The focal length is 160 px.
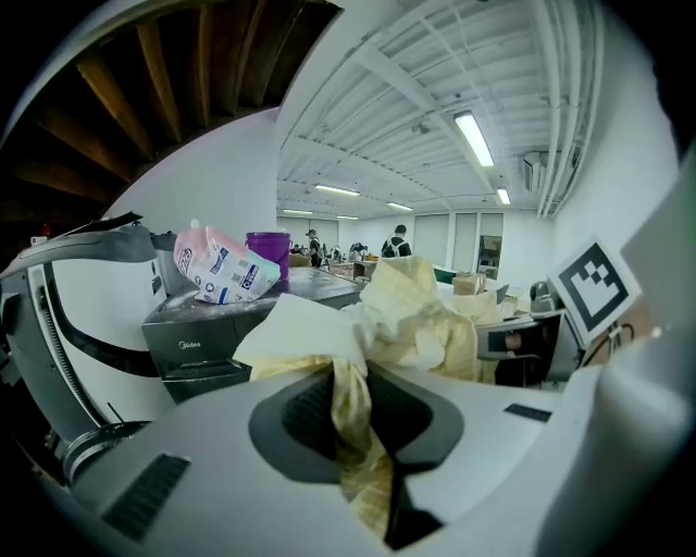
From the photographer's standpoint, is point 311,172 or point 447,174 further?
point 311,172

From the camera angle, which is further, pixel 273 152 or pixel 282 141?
pixel 282 141

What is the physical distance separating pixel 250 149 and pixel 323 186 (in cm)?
227.8

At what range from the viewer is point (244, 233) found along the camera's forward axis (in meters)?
1.446

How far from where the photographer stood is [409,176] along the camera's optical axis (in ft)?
10.148

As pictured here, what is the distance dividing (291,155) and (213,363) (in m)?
3.315

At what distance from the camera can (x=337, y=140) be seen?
2032mm

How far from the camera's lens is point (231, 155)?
111.4 centimetres

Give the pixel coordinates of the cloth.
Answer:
(406, 320)

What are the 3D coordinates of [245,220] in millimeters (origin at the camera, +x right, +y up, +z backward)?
(-1034, 625, -1420)

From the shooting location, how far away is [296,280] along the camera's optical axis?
0.563m

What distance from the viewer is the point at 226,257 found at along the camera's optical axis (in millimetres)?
322

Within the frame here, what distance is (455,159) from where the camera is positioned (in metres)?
2.072

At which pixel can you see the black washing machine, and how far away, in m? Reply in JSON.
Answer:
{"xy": [201, 350], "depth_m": 0.246}

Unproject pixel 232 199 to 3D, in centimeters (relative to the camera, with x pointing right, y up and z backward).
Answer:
(-111.3, 79.5, -127.1)

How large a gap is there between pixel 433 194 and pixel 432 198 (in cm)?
35.8

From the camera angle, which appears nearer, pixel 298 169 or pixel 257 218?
pixel 257 218

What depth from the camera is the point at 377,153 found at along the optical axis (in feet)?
7.703

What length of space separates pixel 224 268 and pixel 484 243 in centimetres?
617.5
